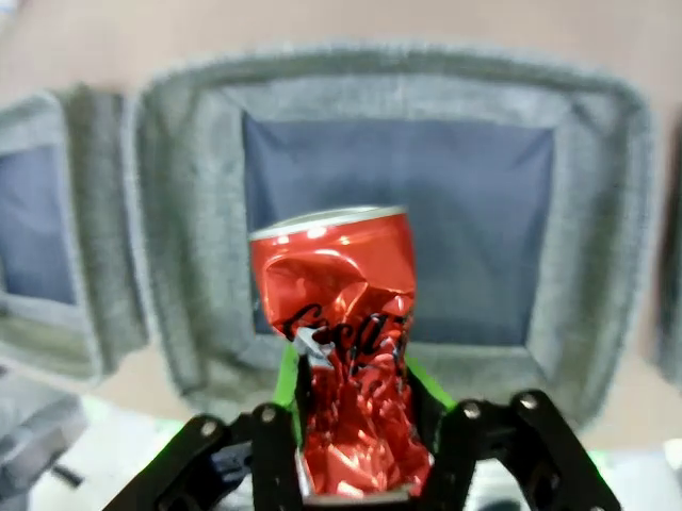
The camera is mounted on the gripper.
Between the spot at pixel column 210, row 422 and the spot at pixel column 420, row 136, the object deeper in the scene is the spot at pixel column 420, row 136.
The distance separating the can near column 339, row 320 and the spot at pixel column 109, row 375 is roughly 21.8 cm.
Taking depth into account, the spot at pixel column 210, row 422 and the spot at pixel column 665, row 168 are 32.2 cm apart.
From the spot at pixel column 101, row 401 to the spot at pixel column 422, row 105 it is 43.5 cm.
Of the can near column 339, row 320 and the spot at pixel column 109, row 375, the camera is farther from the spot at pixel column 109, row 375.
